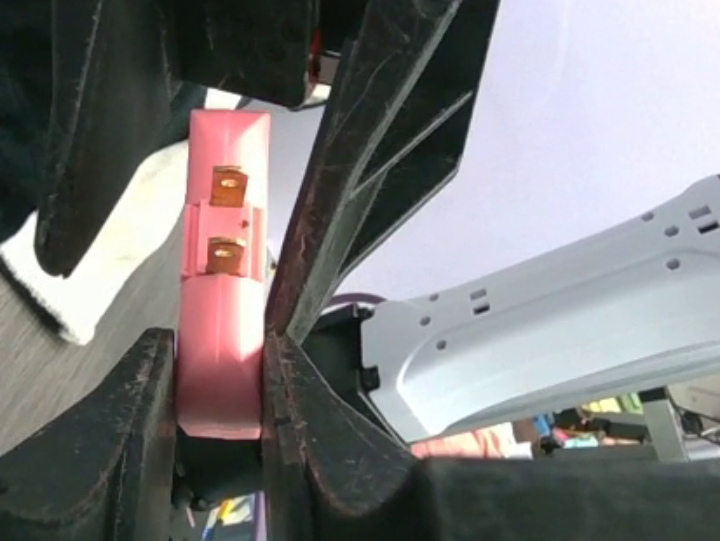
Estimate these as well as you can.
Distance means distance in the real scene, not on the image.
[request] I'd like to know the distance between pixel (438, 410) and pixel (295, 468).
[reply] That's roughly 32.2 cm.
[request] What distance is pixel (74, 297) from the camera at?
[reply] The camera is 39.2 cm from pixel (74, 297).
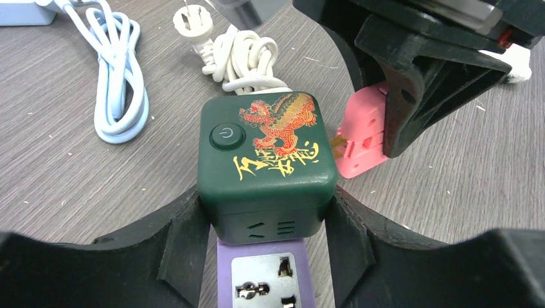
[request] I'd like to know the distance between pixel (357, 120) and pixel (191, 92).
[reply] That's roughly 16.5 cm.
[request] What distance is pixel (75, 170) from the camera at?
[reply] The camera is 20.6 cm from pixel (75, 170).
